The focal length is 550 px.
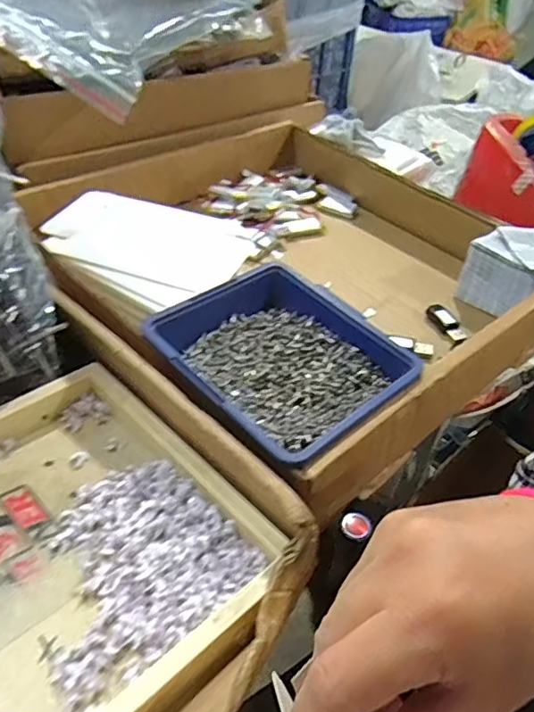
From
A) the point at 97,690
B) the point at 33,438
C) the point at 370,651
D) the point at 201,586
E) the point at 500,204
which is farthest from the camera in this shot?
the point at 500,204

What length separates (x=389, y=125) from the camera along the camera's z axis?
140.0 centimetres

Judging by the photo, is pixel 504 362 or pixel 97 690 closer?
pixel 97 690

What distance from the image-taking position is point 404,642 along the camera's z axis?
0.489 feet

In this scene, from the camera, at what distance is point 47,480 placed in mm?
325

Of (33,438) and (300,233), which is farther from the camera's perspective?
(300,233)

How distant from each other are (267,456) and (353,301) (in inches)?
10.28

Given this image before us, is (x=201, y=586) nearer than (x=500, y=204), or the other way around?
(x=201, y=586)

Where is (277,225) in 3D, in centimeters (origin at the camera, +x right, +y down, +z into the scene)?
(1.1, -13.0, 56.1)

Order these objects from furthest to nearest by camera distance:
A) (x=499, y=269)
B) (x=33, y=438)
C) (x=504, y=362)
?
(x=499, y=269)
(x=504, y=362)
(x=33, y=438)

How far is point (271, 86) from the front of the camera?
652mm

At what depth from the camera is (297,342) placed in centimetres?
38.1

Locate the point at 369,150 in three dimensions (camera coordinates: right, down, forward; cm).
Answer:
(11.3, -22.5, 61.5)

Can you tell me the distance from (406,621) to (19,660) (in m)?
0.191

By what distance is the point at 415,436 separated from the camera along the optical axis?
1.174 ft

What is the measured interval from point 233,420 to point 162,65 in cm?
41.0

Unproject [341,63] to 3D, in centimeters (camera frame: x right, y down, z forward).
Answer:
(23.3, -90.3, 175.3)

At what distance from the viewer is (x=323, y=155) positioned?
0.625 m

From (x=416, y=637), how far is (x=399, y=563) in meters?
0.022

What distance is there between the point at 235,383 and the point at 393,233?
329 millimetres

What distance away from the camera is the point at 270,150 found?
65.5 cm

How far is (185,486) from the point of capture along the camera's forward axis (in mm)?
314

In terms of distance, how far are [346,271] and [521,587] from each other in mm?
401
